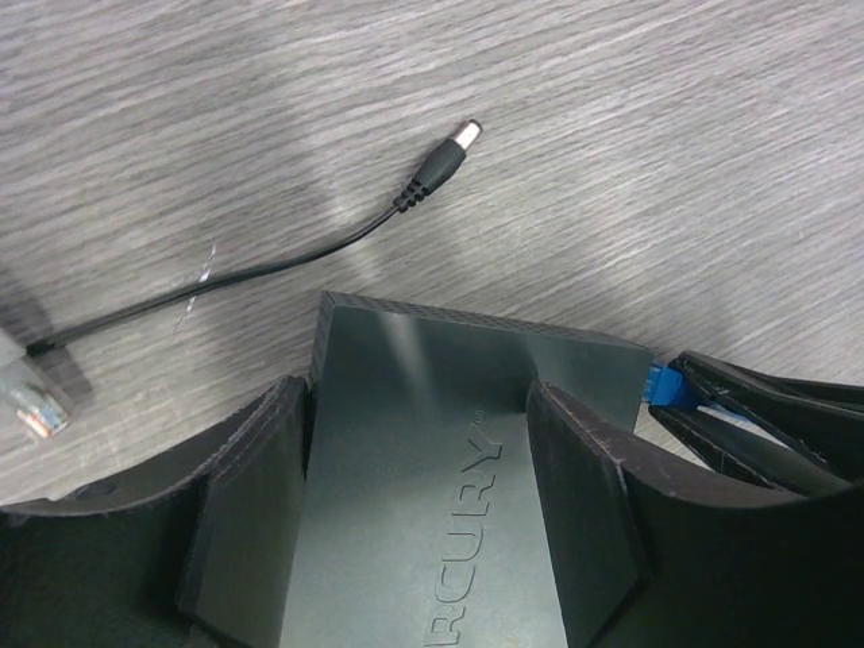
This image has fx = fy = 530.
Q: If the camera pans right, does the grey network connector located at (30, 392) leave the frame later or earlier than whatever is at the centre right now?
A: earlier
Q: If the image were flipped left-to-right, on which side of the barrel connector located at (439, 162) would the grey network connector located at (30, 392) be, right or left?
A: right
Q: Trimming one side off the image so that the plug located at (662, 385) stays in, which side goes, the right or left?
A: left
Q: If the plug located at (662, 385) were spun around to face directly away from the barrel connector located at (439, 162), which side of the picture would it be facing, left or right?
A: right
